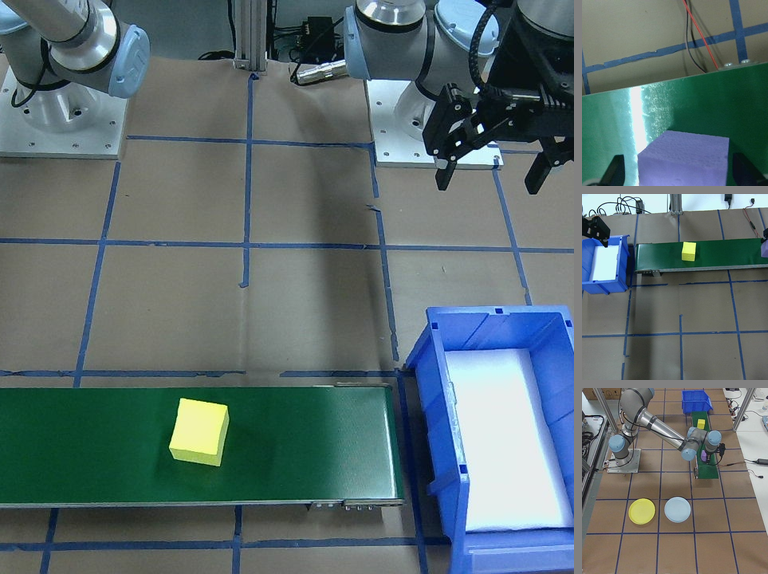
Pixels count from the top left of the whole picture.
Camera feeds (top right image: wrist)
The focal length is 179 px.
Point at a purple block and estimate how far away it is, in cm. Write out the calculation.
Pixel: (682, 159)
Endpoints: (637, 158), (727, 158)
Span in the image = 727 - 637 = 90 px
True span ≈ 6.5 cm
Distance = focal length · true span / span in the image = 179 · 6.5 / 90 = 12.9 cm
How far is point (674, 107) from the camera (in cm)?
17.6
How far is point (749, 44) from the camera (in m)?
0.207
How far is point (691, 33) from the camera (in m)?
0.227
